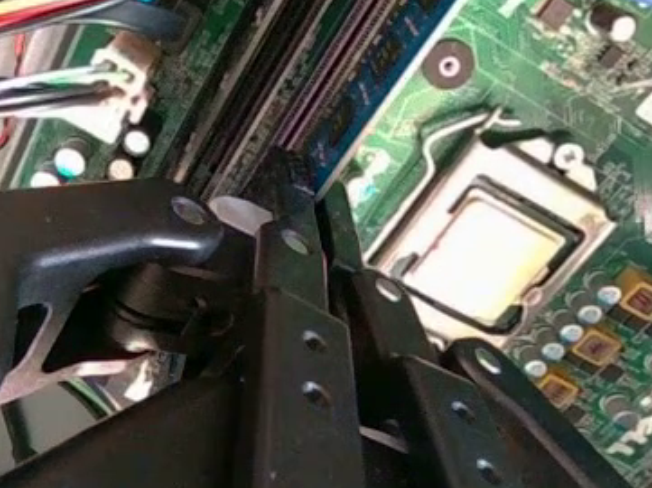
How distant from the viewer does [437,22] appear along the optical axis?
14.6 cm

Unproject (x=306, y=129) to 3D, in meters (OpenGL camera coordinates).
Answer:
(-0.005, 0.028, -0.175)

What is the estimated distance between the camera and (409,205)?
191 mm

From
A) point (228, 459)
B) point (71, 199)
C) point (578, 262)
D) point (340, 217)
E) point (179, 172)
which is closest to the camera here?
point (228, 459)

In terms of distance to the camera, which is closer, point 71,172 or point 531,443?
point 531,443

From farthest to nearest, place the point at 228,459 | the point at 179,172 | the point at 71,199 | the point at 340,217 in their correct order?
the point at 179,172 → the point at 340,217 → the point at 71,199 → the point at 228,459

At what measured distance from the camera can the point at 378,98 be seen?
155 mm

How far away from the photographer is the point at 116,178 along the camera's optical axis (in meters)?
0.174

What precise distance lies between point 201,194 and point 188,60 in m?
0.034

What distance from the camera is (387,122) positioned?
0.597 feet

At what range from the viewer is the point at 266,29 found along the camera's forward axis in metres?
0.154

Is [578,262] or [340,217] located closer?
[340,217]

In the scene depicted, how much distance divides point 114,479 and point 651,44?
0.525 feet

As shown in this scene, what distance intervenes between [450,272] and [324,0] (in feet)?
0.262

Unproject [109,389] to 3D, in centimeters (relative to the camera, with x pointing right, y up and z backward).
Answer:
(-6.4, -4.3, -20.6)

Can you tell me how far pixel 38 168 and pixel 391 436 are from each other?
4.91 inches

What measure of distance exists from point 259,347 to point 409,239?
107 millimetres

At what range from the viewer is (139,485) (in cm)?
7.1

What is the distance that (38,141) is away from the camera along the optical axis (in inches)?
7.00

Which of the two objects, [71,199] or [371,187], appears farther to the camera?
[371,187]

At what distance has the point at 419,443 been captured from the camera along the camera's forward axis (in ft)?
0.300

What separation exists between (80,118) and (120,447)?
3.69 inches

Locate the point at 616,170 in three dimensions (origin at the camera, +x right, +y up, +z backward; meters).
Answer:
(0.074, 0.019, -0.192)
